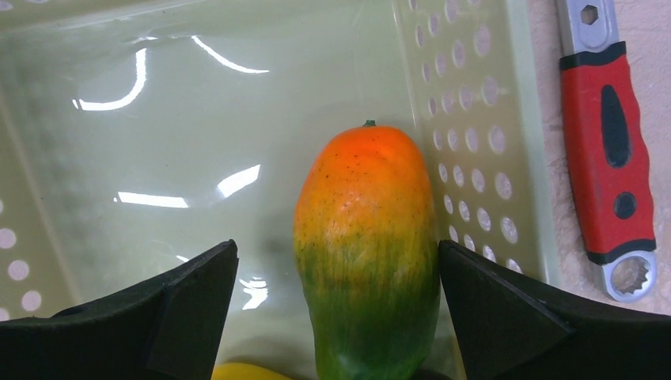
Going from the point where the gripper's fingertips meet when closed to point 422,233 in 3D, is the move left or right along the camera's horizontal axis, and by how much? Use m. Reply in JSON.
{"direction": "right", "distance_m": 0.032}

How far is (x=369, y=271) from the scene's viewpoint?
0.122 m

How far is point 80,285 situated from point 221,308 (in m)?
0.098

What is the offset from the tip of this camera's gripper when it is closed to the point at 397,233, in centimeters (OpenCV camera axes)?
(2.2, -1.2, -2.4)

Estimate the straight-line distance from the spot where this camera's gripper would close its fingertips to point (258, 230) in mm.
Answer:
49

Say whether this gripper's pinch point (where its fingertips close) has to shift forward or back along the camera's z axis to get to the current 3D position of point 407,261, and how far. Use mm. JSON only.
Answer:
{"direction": "back", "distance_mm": 23}

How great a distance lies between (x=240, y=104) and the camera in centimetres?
16.5

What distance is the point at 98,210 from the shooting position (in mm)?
169

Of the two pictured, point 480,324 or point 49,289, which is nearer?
point 480,324

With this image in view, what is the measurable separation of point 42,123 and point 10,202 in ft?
0.128

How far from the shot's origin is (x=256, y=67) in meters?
0.164

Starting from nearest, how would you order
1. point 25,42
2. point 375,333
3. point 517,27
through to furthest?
point 517,27 < point 375,333 < point 25,42

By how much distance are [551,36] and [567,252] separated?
116 millimetres

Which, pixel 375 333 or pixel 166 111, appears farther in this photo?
pixel 166 111

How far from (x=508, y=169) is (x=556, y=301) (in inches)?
1.58

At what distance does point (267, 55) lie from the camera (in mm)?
163

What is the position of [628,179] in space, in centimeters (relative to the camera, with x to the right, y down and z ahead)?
(14.3, -0.8, 16.9)

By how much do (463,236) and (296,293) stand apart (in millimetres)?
89

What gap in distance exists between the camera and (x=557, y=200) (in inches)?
7.27

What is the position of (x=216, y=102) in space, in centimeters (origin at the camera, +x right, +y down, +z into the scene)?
(-6.0, -4.4, 16.5)

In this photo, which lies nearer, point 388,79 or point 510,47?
point 510,47

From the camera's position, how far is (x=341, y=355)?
128mm

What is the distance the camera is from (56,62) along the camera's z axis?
159 millimetres

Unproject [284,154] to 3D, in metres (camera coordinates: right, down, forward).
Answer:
(-0.028, -0.020, 0.170)

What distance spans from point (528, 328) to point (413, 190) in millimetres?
62

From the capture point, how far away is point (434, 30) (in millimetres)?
132

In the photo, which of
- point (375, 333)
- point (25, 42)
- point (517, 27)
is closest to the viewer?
point (517, 27)
